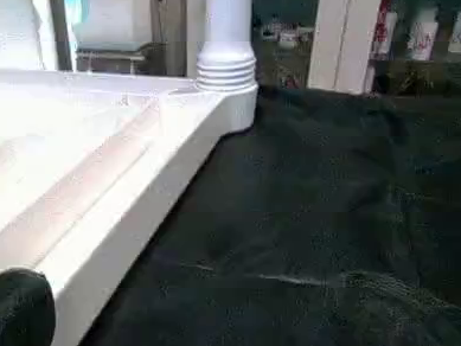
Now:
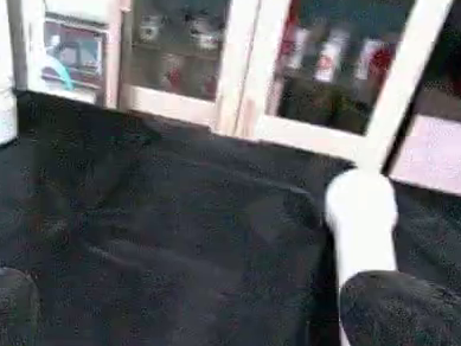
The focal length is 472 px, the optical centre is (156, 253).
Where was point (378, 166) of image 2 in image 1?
out of view
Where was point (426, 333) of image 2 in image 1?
on the gripper
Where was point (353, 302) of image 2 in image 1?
on the gripper
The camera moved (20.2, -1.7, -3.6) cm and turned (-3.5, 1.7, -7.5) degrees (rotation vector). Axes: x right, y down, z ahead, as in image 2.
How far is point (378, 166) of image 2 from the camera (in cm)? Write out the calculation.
Same point in image 1: out of view, so can't triangulate
Estimated depth ≈ 94.6 cm
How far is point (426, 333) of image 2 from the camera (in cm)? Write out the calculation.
Same point in image 1: it moves with the camera, so can't triangulate
Estimated depth ≈ 7.3 cm
